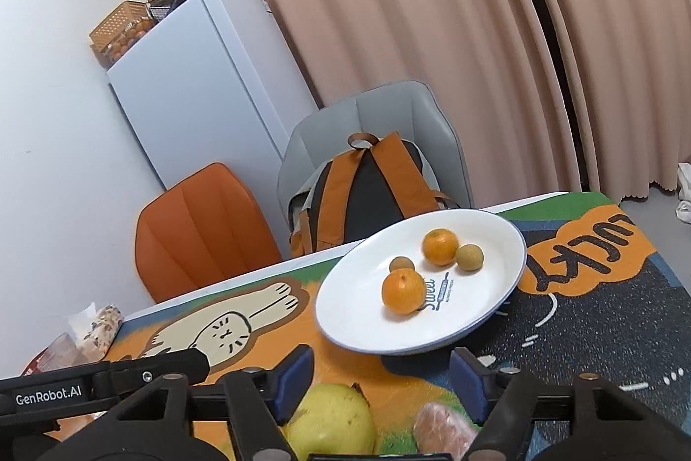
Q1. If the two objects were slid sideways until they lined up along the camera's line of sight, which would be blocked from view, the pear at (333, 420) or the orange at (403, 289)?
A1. The orange.

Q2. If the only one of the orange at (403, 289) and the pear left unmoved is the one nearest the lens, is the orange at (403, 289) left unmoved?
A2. No.

